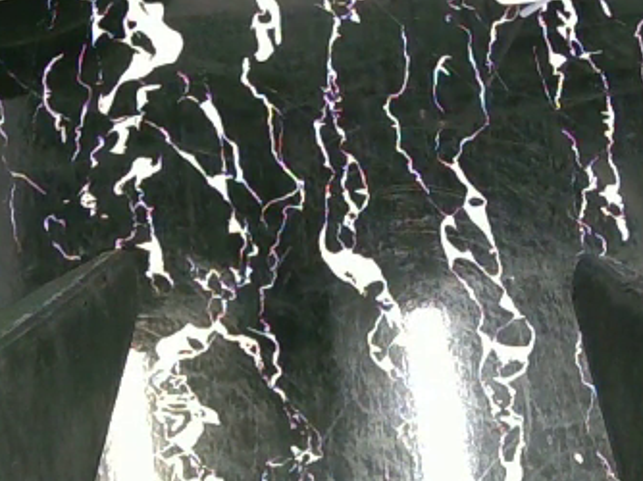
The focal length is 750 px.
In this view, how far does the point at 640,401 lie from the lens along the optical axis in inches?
4.59

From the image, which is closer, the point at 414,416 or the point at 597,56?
the point at 414,416

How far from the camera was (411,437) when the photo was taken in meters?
0.328

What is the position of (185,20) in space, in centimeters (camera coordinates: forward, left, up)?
(34.3, 6.2, 10.2)

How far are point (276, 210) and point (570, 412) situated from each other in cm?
15.8

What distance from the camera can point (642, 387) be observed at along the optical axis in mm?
115

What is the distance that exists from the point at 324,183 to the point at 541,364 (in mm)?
126

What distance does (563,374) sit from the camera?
0.335 meters

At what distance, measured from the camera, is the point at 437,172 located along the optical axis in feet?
1.121

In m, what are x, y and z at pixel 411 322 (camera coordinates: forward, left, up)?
(0.333, -0.040, -0.036)

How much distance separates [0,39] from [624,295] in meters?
0.305

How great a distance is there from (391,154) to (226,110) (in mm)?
78

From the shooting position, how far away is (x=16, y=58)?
336mm

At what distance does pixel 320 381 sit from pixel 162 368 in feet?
0.218

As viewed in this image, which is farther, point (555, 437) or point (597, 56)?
point (597, 56)

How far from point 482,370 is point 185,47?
19.7cm

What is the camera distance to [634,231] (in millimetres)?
344

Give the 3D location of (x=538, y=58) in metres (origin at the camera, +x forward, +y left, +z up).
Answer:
(0.351, -0.105, 0.088)

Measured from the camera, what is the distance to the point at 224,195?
33.5 cm

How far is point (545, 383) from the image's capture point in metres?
0.334
